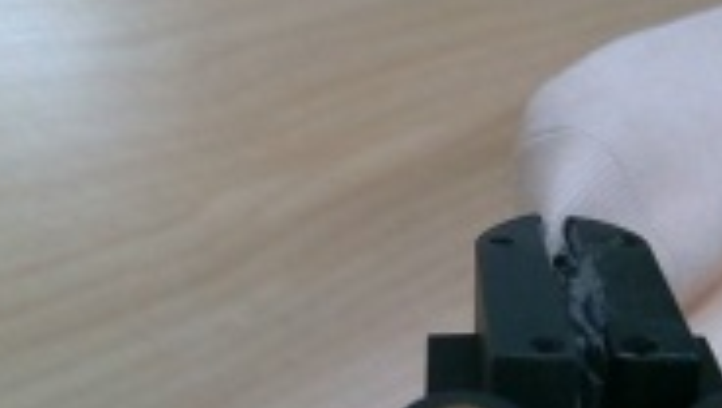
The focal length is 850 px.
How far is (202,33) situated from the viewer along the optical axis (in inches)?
10.33

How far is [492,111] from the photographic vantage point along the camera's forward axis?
0.262 meters

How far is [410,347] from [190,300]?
5.0 centimetres

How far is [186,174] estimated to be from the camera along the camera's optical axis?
22.3 cm

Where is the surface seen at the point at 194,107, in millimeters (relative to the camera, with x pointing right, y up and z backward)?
(-44, 25, -240)

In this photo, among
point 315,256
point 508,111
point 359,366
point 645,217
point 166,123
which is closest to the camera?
point 645,217

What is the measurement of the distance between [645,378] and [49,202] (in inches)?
6.54

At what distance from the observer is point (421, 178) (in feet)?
0.774

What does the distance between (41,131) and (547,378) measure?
0.587ft

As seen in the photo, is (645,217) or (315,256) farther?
(315,256)

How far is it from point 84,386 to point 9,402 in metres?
0.014

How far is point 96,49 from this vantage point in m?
0.249

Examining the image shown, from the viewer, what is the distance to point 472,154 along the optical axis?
0.246 meters

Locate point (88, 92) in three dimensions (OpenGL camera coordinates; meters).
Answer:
(-0.070, 0.029, -0.237)

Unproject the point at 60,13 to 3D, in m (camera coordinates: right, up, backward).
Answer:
(-0.083, 0.053, -0.257)

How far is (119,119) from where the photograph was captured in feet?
0.760

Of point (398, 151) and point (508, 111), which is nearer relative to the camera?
point (398, 151)

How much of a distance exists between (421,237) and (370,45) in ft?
0.262

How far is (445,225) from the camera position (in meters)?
0.225

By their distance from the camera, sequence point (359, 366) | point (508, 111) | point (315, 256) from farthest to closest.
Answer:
point (508, 111) → point (315, 256) → point (359, 366)

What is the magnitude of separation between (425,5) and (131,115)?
111mm

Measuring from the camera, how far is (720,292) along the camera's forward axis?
12.5 centimetres

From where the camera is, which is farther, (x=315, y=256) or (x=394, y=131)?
(x=394, y=131)
